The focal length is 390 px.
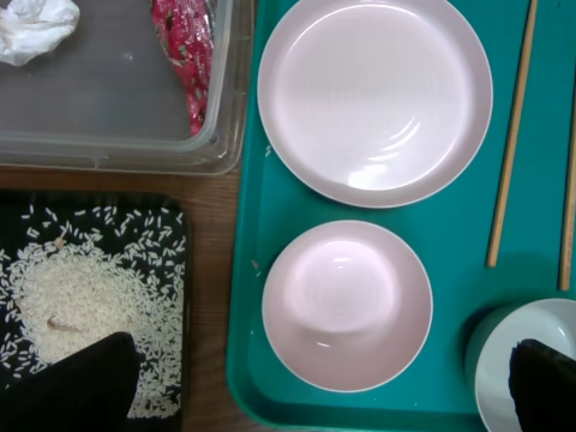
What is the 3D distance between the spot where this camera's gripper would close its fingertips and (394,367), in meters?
0.204

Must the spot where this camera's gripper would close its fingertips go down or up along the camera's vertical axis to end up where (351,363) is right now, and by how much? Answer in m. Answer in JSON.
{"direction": "down", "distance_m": 0.079}

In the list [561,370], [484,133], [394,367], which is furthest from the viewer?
[484,133]

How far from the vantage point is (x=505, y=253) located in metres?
0.311

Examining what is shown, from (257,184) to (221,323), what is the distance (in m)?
0.117

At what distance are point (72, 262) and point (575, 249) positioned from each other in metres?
0.415

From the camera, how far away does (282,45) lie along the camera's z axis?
1.010 feet

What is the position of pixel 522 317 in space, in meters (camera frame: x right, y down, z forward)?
(0.189, 0.082, 0.296)

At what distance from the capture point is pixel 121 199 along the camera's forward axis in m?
0.328

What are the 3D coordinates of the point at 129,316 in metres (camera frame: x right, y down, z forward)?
(-0.125, 0.079, 0.320)

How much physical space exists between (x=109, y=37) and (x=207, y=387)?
29.5 cm

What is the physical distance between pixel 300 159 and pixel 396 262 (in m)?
0.110

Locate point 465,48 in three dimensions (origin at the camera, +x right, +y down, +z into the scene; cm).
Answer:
(14.3, -13.6, 30.2)

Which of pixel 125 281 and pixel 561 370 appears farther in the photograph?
pixel 125 281

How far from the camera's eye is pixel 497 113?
31.5 centimetres

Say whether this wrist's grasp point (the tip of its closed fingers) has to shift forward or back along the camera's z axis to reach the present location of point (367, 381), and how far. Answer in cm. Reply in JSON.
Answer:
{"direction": "forward", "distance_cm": 18.2}

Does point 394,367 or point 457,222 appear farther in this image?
point 457,222

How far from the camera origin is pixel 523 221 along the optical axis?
31.1cm

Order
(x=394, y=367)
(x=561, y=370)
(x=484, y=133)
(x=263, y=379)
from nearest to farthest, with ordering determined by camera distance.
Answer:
(x=561, y=370)
(x=394, y=367)
(x=484, y=133)
(x=263, y=379)

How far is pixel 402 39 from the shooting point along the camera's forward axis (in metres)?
0.315

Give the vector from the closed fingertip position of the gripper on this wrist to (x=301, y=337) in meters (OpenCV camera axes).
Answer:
(0.003, 0.061, 0.209)

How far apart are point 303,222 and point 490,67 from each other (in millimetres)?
208

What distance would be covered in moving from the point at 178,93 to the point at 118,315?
0.604 ft

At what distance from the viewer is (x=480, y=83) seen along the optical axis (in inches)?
11.80

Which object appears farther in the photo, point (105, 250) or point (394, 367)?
point (105, 250)

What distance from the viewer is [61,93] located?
0.332 m

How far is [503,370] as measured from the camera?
0.994 feet
